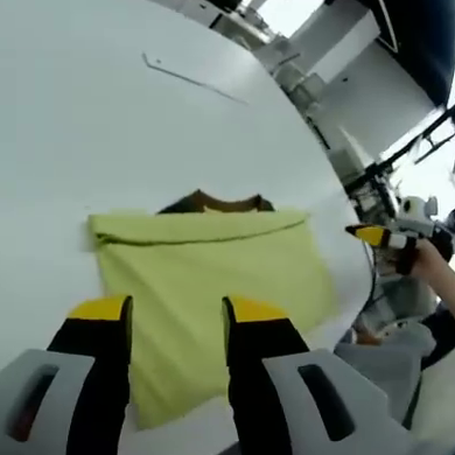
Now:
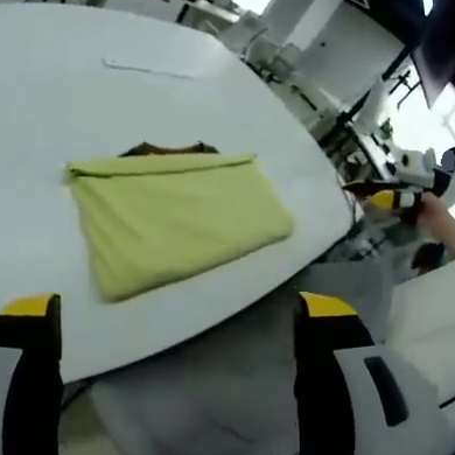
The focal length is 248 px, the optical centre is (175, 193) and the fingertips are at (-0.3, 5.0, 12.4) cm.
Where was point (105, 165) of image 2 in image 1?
[144, 227]
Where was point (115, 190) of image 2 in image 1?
[155, 263]
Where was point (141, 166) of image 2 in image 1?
[188, 230]
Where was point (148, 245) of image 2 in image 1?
[194, 340]
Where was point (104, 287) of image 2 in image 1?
[139, 405]
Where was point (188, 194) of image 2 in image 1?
[239, 267]
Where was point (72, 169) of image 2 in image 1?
[99, 233]
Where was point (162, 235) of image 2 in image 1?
[210, 324]
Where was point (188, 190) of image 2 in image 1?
[239, 262]
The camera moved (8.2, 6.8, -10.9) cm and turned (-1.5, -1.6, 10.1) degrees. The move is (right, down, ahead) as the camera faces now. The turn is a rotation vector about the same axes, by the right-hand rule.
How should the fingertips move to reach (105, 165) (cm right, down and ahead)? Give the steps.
Same point in image 1: (144, 227)
Lens distortion: small
Without the rotation = (144, 227) rotated by (1.5, 1.6, -10.1) degrees = (157, 225)
Parallax in y = 225 - 165 = 60 px
Pixels from centre = 225 - 193 = 32 px
Depth = (focal length * move down - pixels from centre * move ahead) / parallax = (248 * 6.8 - 32 * (-10.9)) / 60 = (1686.4 - (-348.8)) / 60 = 2035.2 / 60 = 33.9 cm
Right of the camera ≈ -9.9 cm
Down from the camera ≈ -4.1 cm
Offset = (right, down, depth) - fingertips = (-9.9, -4.1, 33.9) - (-0.3, 5.0, 12.4) = (-9.6, -9.1, 21.5) cm
Between the fingers? no
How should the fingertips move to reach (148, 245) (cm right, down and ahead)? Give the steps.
Same point in image 1: (194, 340)
Lens distortion: too large to triangulate
Estimated depth ≈ 29.4 cm
Right of the camera = (x - centre x) * depth / focal length = (148 - 175) * 29.4 / 248 = -3.2 cm
Down from the camera = (y - centre y) * depth / focal length = (245 - 193) * 29.4 / 248 = 6.2 cm
Offset = (right, down, depth) - fingertips = (-3.2, 6.2, 29.4) - (-0.3, 5.0, 12.4) = (-2.9, 1.2, 17.0) cm
Between the fingers? no
